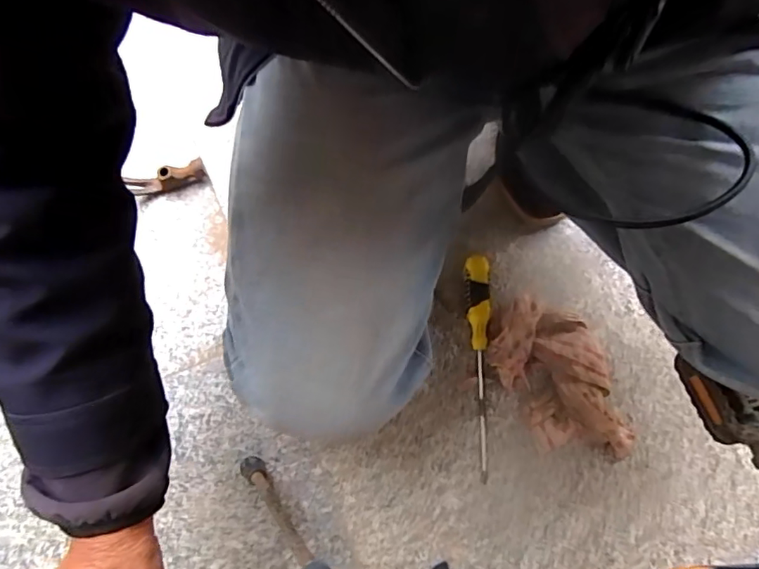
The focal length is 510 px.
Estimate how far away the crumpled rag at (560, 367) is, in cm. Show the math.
Edge pixels: (510, 301), (620, 459)
Actual size parallel to the image plane ≈ 21.6 cm
Apparent size = √((620 − 510)² + (459 − 301)²) = 193 px
Depth = focal length × actual size / apparent size = 510 × 21.6 / 193 = 57.1 cm
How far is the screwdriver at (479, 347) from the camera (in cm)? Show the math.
Edge pixels: (476, 254), (486, 482)
Actual size parallel to the image plane ≈ 26.1 cm
Apparent size = √((486 − 476)² + (482 − 254)²) = 228 px
Depth = focal length × actual size / apparent size = 510 × 26.1 / 228 = 58.4 cm
